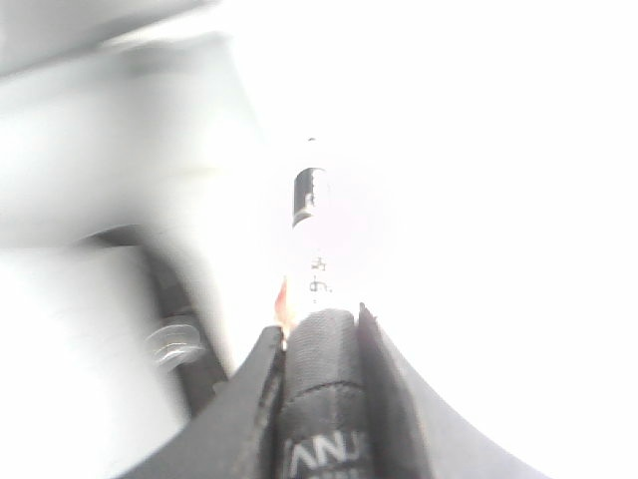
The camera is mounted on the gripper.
**Can you tell me whether the marker @ (306, 229) or the point at (436, 422) is closer to the camera?
[A] the point at (436, 422)
[B] the marker @ (306, 229)**
A

**Give me the range from the camera to the point at (156, 196).
[A] 102.3 cm
[B] 51.9 cm**
A

**Distance from camera: which is greater, the point at (219, 173) or the point at (275, 430)?
[A] the point at (275, 430)
[B] the point at (219, 173)**
B

